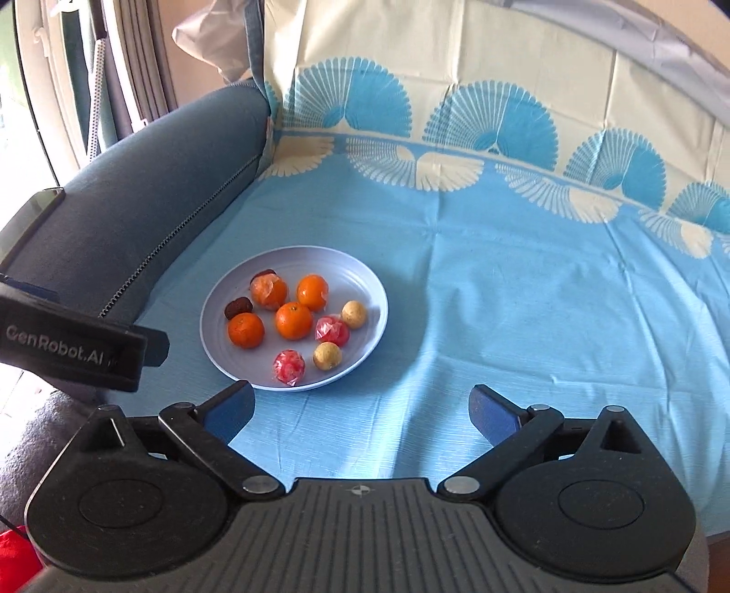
Input: Which of the blue sofa armrest at (136,192) and the spot at (557,277) is the camera farther from?
A) the blue sofa armrest at (136,192)
B) the spot at (557,277)
Output: B
Input: Nearer to camera: the spot at (475,52), or the patterned cloth at (524,283)?
A) the patterned cloth at (524,283)
B) the spot at (475,52)
Output: A
Input: Straight-line distance, the blue sofa armrest at (136,192) to the patterned cloth at (524,283)?
A) 109 cm
B) 24 cm
C) 51 cm
Output: C
Input: Is the pale blue plate at (365,292) farther from the camera than the spot at (336,26), or is it the other way around?
A) the spot at (336,26)
B) the pale blue plate at (365,292)
Output: A
Input: Estimate the real-world distance between the spot at (336,26) and the pale blue plate at (365,292).
A) 54 cm
B) 35 cm
C) 133 cm
D) 85 cm
Output: A
Input: camera distance: the spot at (578,330) less than the spot at (159,533)?
A) Yes
B) No
Output: B
Input: Let me check the distance from the spot at (578,330) to the spot at (357,80).
A) 58 cm
B) 107 cm
Output: A
